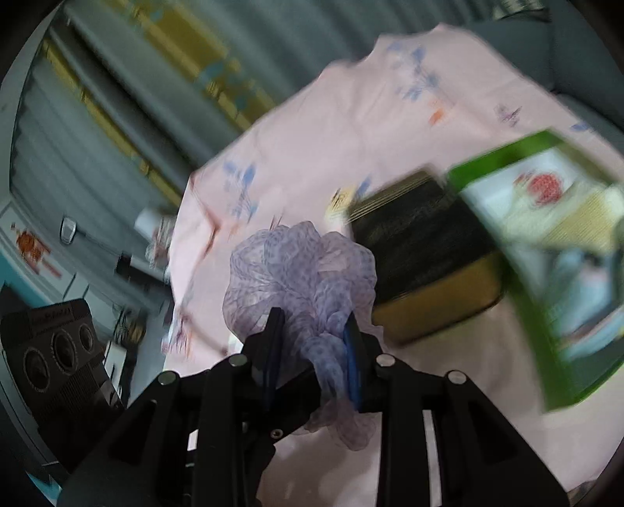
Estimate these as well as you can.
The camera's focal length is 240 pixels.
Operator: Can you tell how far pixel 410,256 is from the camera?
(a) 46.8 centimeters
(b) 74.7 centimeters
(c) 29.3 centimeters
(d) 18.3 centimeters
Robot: (d) 18.3 centimeters
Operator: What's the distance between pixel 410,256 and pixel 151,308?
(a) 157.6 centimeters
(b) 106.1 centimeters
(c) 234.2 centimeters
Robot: (c) 234.2 centimeters
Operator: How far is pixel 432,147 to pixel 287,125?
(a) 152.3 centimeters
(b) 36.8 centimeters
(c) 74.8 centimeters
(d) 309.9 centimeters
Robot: (b) 36.8 centimeters
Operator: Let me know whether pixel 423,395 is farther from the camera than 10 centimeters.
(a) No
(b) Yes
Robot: (a) No
